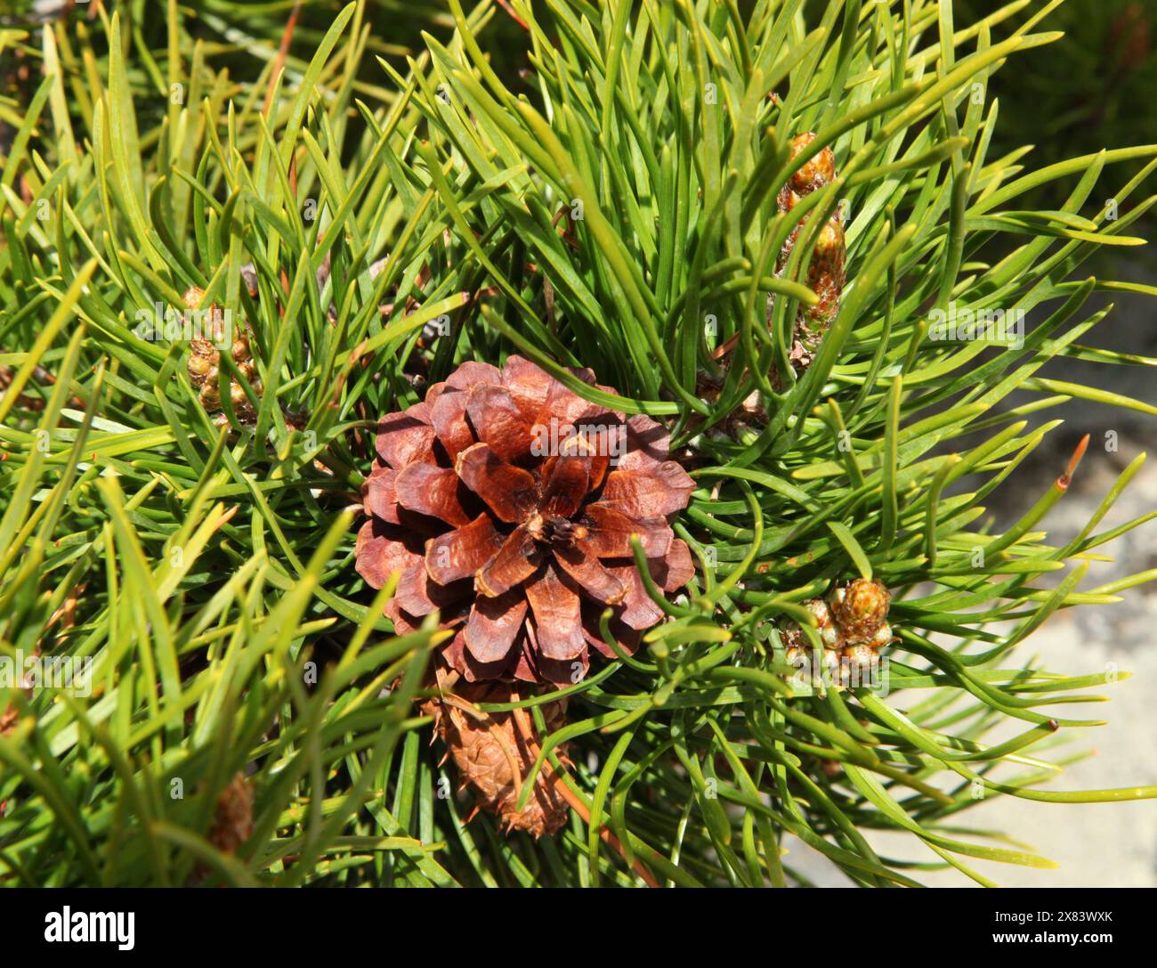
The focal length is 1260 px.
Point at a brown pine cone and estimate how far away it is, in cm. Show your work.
Location: (521, 521)
Opposite edges: (377, 456), (675, 589)
Span in pixels = √((675 - 377)² + (589 - 456)²) = 326 px
Physical span ≈ 4.5 cm
Distance from the camera = focal length · physical span / span in pixels = 1260 · 4.5 / 326 = 17.4 cm
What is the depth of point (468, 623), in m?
0.172
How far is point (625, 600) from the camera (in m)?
0.173
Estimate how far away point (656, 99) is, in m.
0.185
